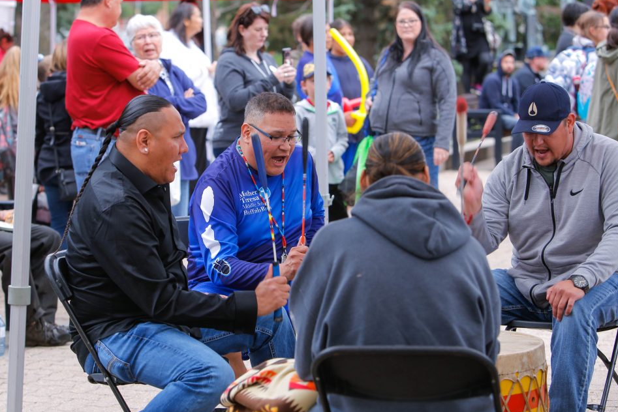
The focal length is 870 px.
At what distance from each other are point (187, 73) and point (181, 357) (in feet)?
15.3

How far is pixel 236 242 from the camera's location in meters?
3.55

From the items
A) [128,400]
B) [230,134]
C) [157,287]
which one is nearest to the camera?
[157,287]

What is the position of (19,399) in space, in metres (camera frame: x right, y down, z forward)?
(-1.10, 0.73, 3.30)

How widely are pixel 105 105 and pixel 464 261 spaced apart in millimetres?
3681

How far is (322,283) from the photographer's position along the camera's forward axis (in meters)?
2.37

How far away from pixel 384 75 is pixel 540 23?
14.9 m

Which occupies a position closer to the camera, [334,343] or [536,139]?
[334,343]

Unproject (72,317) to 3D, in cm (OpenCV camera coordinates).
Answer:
(-84, 39, 308)

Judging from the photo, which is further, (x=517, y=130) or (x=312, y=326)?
(x=517, y=130)

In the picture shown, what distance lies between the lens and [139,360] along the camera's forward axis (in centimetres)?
303

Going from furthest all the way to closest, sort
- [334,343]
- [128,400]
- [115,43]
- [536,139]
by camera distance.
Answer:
1. [115,43]
2. [128,400]
3. [536,139]
4. [334,343]

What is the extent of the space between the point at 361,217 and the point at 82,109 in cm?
361

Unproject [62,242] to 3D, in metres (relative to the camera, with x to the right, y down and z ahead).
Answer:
(-0.94, 0.14, 3.31)

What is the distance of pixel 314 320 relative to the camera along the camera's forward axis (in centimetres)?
243

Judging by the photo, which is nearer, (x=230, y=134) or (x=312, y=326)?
(x=312, y=326)

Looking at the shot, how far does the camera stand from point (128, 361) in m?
3.05

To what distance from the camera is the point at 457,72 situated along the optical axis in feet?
54.2

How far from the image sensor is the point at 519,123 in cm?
377

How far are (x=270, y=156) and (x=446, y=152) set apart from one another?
3.12m

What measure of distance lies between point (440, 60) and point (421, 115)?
439 mm

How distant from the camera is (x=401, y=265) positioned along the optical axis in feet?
7.46

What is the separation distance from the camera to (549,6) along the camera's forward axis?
20.2m
